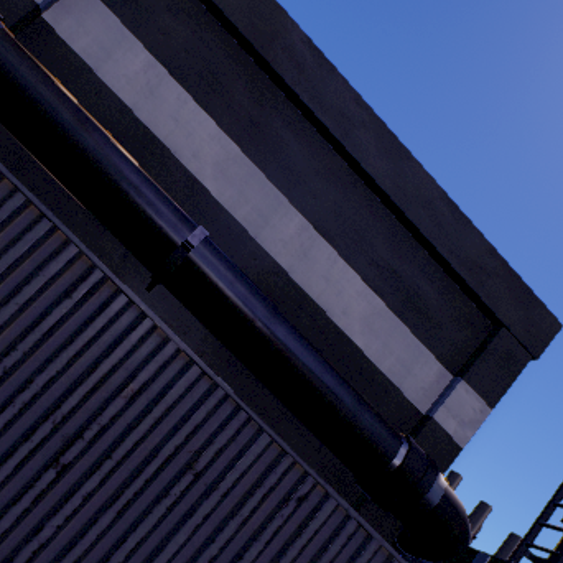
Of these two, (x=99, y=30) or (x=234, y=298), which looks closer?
(x=234, y=298)

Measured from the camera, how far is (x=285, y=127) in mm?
10661

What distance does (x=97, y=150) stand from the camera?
7.63 meters

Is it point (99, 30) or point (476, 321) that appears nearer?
point (99, 30)

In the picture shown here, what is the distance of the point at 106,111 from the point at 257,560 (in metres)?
7.94

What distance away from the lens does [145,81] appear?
32.0 feet

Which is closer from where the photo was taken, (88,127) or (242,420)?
(242,420)

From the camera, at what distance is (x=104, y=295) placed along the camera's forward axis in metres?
4.14

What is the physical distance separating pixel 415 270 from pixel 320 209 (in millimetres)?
2295

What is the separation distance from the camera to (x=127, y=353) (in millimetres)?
4091

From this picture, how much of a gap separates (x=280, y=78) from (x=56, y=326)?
312 inches

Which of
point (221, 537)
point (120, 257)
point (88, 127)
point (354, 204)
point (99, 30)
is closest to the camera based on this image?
point (221, 537)

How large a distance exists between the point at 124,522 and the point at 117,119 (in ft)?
24.6

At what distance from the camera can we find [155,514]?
3904 millimetres

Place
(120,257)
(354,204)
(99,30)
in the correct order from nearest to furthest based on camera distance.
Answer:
(120,257)
(99,30)
(354,204)

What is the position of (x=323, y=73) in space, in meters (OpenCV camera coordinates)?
(0.66, -3.80, 10.89)

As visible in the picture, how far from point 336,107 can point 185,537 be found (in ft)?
28.9

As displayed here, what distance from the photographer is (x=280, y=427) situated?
943 centimetres

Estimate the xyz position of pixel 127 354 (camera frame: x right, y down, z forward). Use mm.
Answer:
(-1253, 592, 4096)

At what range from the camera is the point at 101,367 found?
3.98 m

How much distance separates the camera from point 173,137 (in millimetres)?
9742

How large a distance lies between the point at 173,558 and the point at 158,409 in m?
1.23

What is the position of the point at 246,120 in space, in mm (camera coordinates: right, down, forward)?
(-746, -2900, 10369)
